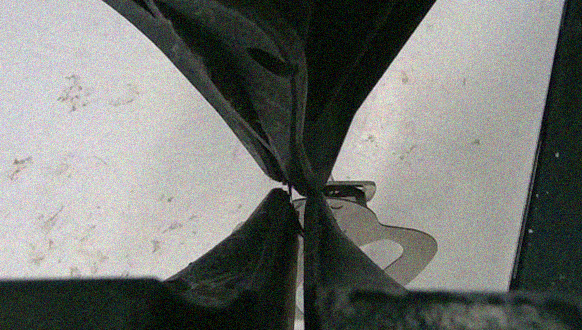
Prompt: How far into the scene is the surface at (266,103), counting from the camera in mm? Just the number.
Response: 96

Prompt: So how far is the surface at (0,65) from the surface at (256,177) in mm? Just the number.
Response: 261

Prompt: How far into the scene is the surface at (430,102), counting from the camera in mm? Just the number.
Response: 327

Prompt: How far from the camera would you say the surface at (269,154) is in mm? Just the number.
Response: 126

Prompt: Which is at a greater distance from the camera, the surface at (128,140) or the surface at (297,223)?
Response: surface at (128,140)

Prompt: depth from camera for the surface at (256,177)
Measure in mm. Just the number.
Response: 322

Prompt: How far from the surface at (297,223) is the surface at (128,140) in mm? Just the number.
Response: 251

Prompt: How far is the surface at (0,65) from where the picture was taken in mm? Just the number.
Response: 409

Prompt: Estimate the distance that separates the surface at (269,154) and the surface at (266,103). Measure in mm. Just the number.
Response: 31

